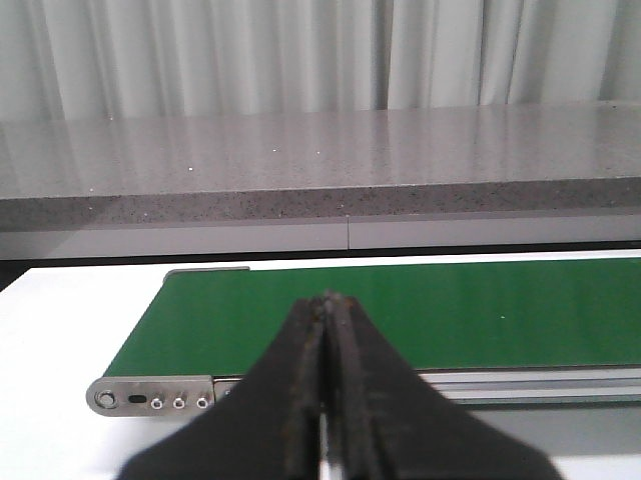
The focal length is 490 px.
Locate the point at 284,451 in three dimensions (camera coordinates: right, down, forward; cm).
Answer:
(-0.4, 2.9, 6.0)

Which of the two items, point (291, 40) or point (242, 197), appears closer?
point (242, 197)

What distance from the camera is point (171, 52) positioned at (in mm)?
1159

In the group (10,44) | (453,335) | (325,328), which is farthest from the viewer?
(10,44)

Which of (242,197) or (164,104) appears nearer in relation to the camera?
(242,197)

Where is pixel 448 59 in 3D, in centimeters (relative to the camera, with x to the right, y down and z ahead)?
(29.2, -36.6, 113.8)

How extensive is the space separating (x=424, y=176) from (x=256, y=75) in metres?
0.67

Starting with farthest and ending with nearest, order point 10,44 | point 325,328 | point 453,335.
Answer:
point 10,44
point 453,335
point 325,328

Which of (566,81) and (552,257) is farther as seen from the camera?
(566,81)

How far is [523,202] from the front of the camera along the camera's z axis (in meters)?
0.60

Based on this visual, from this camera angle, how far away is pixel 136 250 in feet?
2.11

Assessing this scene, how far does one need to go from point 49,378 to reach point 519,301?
400 millimetres

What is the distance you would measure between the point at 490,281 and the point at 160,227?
0.41 meters

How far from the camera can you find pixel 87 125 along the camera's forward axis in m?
1.11

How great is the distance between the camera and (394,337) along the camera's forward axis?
348 mm

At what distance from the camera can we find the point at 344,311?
110mm

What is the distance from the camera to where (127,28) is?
3.702ft

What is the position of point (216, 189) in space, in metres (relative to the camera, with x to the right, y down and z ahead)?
(-0.130, -0.035, 0.611)

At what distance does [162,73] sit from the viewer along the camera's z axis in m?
1.19

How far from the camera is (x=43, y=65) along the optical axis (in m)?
1.16

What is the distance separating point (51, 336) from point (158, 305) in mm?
165

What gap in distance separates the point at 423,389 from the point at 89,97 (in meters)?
1.28

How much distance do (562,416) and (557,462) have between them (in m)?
0.04
